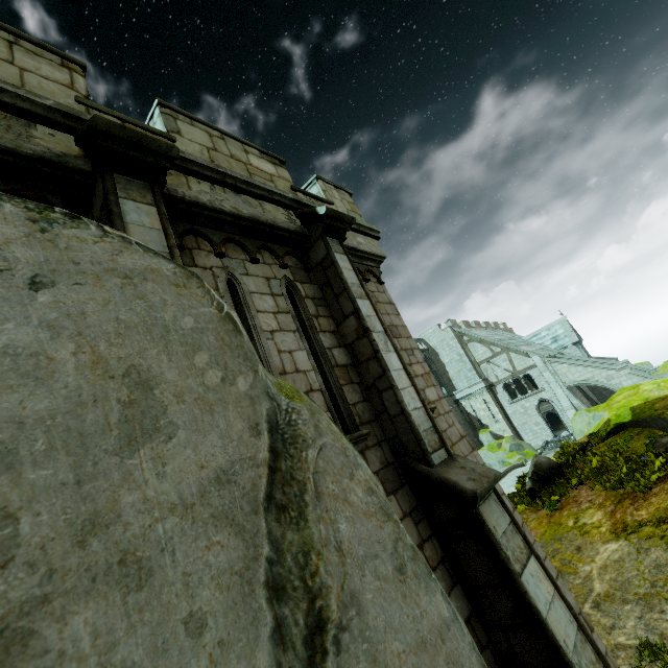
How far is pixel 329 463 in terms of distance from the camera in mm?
1615

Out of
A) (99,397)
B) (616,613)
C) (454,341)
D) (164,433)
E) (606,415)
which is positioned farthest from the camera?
(454,341)

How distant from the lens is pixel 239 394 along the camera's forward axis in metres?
1.52

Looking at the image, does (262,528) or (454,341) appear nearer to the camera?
(262,528)

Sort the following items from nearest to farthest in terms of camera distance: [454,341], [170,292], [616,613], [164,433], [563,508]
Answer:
[164,433] < [170,292] < [616,613] < [563,508] < [454,341]

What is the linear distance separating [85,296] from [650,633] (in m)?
10.2

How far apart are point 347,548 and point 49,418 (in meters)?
1.19

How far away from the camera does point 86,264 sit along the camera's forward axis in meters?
1.34

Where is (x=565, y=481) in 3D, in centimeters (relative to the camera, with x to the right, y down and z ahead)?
(807, 516, 1166)

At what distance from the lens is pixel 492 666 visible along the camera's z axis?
11.8ft

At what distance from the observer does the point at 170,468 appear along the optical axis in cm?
117

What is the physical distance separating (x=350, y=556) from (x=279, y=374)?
276 centimetres

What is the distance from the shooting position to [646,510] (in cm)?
852

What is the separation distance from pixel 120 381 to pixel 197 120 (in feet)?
18.4

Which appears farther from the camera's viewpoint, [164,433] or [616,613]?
[616,613]

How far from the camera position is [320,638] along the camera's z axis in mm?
1170

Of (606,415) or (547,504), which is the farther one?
(606,415)

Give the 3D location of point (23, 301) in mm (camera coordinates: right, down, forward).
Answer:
(-1055, -112, 1135)

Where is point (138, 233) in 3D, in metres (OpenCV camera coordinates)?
(-1.86, -0.96, 3.17)

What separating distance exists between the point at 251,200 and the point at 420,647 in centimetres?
531

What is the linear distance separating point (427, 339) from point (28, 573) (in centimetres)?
3725

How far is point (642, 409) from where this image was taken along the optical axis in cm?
1146

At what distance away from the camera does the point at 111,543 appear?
96 centimetres
